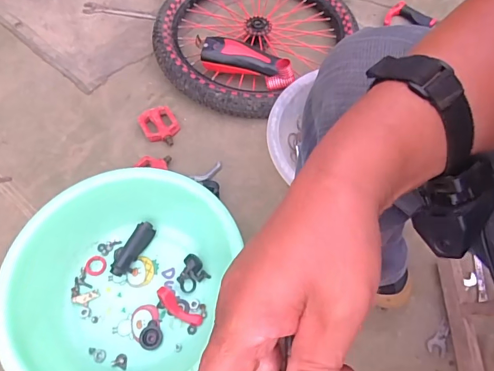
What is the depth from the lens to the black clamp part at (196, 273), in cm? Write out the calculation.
Edge pixels: (178, 282), (203, 263)
Actual span across the line of sight ≈ 5.5 cm
Apparent span = √((203 - 178)² + (282 - 263)²) = 31 px
Focal length ≈ 420 px
Distance = focal length · actual span / apparent span = 420 · 5.5 / 31 = 74.5 cm
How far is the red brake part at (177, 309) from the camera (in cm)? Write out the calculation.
Edge pixels: (157, 289), (199, 325)
Actual span across the line of sight ≈ 9.1 cm
Apparent span = √((199 - 157)² + (325 - 289)²) = 55 px
Distance = focal length · actual span / apparent span = 420 · 9.1 / 55 = 69.5 cm
